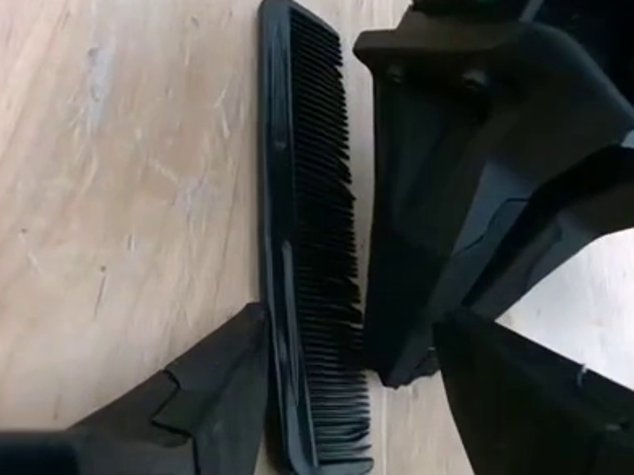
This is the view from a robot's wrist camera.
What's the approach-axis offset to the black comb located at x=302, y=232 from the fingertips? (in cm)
1.6 cm from the fingertips.
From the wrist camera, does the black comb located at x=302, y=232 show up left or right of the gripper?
Easy: left.
